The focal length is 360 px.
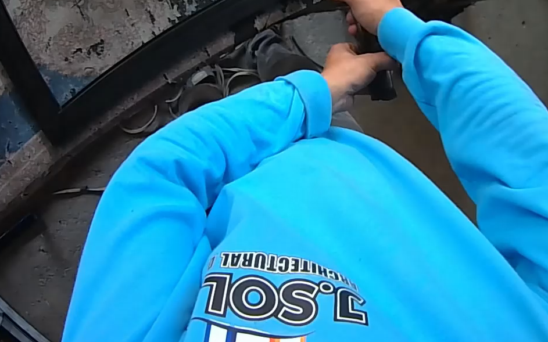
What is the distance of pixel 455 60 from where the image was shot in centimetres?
31.8

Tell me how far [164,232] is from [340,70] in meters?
0.273

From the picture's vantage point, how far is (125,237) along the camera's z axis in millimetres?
231

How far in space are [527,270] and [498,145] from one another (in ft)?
0.379

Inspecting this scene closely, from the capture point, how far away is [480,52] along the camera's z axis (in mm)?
313

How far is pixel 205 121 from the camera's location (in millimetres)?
327

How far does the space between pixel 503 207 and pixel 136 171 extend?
0.306 metres

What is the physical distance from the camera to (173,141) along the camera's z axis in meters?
0.303

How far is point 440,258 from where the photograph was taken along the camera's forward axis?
21.2 centimetres

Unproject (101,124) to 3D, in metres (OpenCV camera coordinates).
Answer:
(-0.248, -0.061, 0.466)

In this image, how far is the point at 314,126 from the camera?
15.47 inches

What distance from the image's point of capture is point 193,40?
46.0cm

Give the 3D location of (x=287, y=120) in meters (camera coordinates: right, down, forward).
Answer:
(0.014, -0.052, 0.365)

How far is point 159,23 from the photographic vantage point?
1.444 ft

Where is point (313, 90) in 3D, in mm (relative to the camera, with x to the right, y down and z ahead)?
(41, -86, 375)
